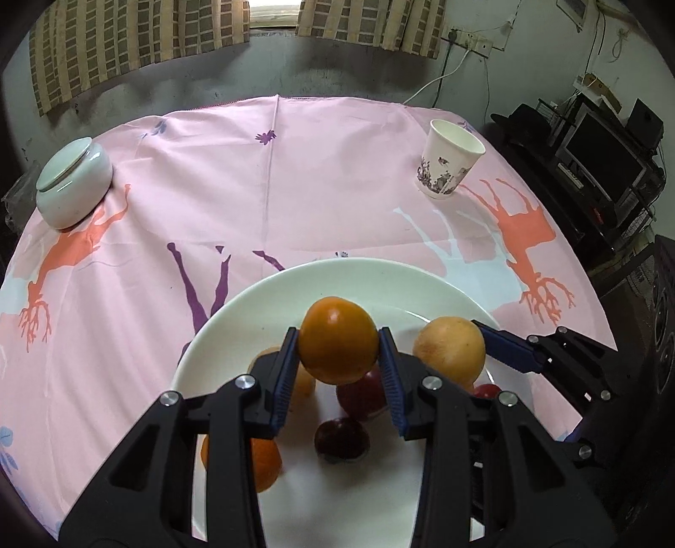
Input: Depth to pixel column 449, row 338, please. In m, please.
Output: 0.128 m, roughly.
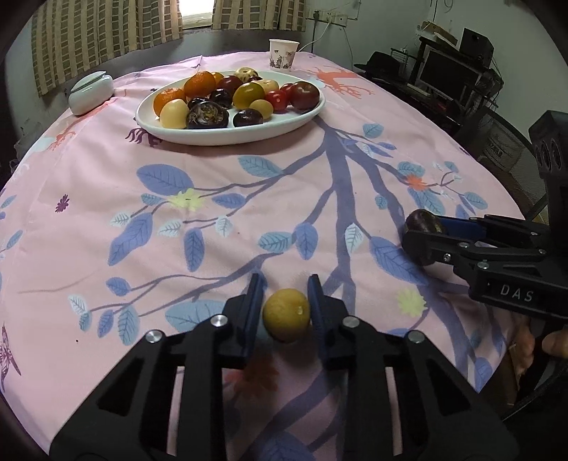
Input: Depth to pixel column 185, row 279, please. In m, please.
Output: 0.123 m, roughly.
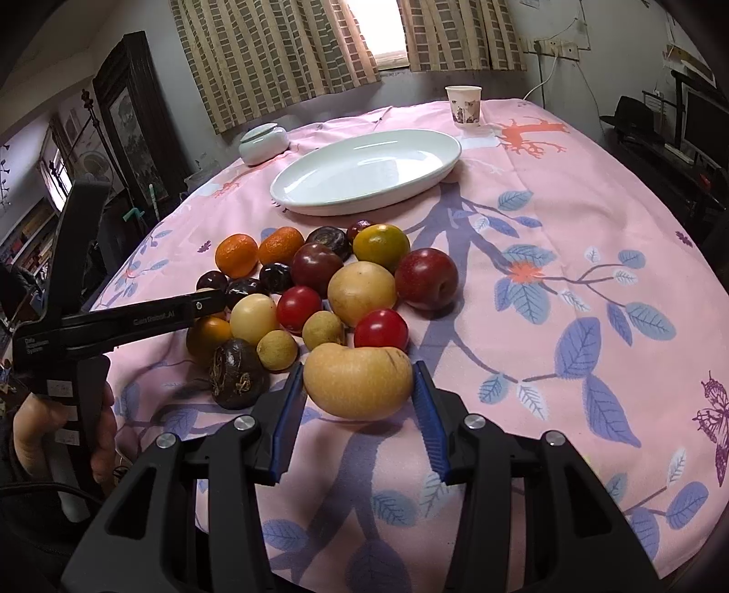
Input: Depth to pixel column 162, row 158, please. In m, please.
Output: 1.278 m, roughly.
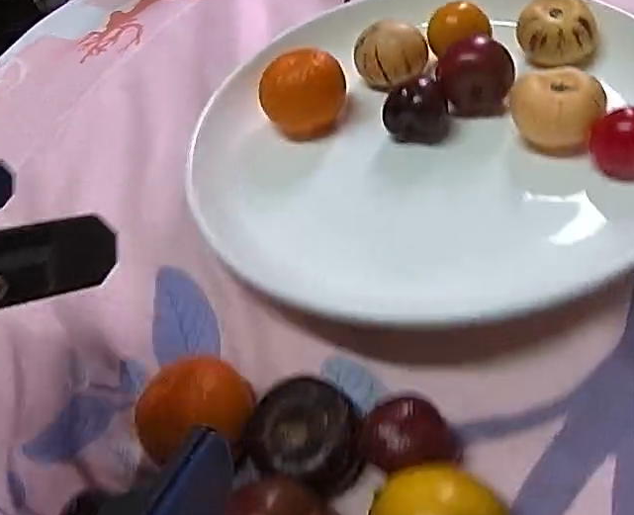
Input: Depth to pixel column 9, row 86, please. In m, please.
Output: 0.516 m, roughly.
